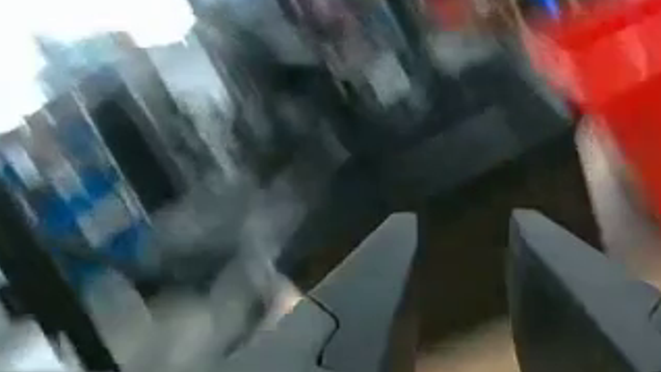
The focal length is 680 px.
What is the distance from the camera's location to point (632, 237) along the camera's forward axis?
0.785 feet

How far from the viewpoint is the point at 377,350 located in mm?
65

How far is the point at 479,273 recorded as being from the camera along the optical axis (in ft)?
0.735

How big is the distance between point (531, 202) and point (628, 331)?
149 millimetres

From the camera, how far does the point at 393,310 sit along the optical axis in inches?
2.82

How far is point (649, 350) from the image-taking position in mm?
62

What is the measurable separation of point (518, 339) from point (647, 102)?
12.3cm

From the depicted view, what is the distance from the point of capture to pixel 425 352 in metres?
0.243

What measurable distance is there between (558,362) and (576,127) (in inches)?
5.19

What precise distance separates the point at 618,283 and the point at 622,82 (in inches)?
5.39

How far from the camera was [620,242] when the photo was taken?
24.2cm

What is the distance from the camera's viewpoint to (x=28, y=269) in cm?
73.7

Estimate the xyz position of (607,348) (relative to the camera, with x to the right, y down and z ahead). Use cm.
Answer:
(2.9, 1.7, 6.9)

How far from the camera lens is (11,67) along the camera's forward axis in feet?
10.774

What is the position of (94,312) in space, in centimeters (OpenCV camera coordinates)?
(-26.1, 14.0, 79.2)

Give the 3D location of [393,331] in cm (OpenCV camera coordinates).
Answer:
(0.7, 1.5, 7.1)
